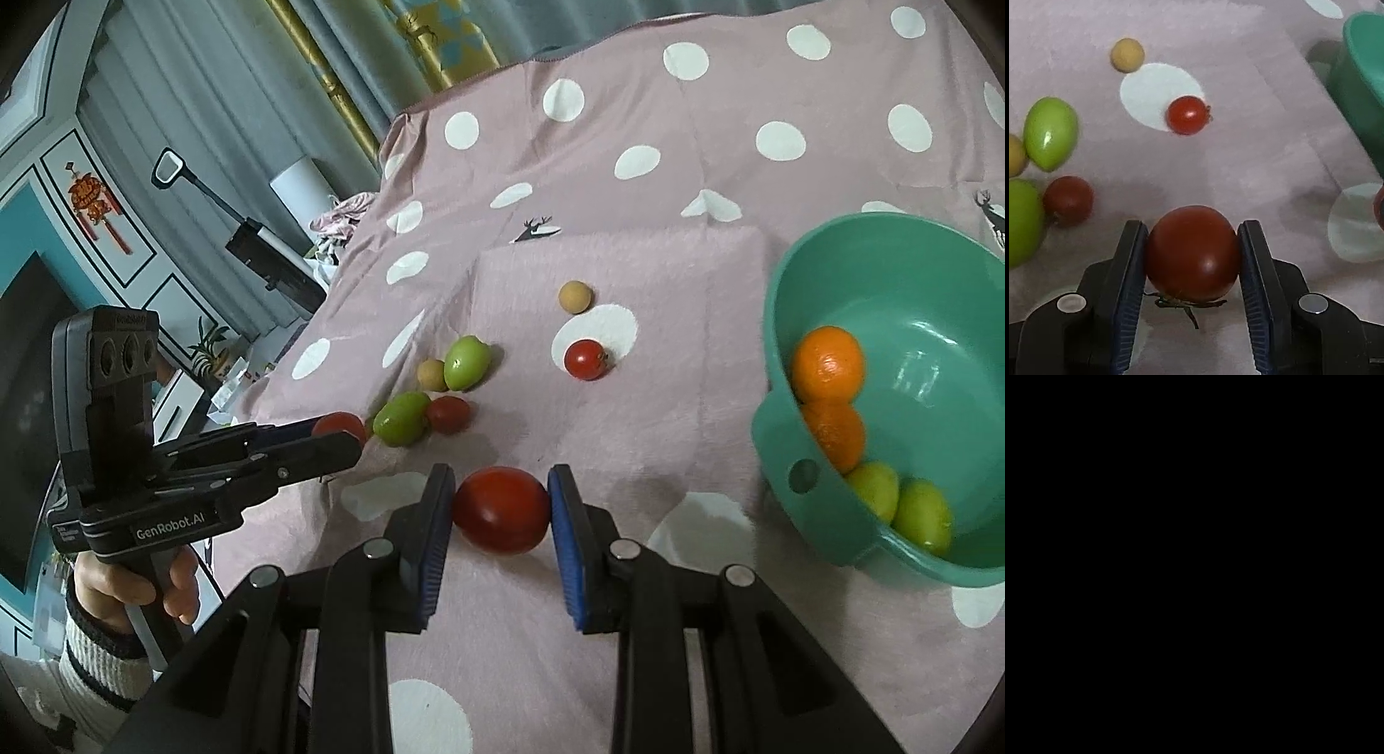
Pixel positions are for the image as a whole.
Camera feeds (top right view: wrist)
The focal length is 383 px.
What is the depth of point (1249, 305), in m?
0.09
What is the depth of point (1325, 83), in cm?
34.1
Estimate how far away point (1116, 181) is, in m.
0.23
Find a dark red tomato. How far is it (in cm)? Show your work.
Position in the image: (1191, 253)
Edges: (1149, 236), (1233, 284)
Span in pixels = √((1233 − 1149)² + (284 − 236)²) = 97 px
Physical span ≈ 2.8 cm
Depth = focal length × physical span ÷ span in pixels = 383 × 2.8 ÷ 97 = 11.1 cm
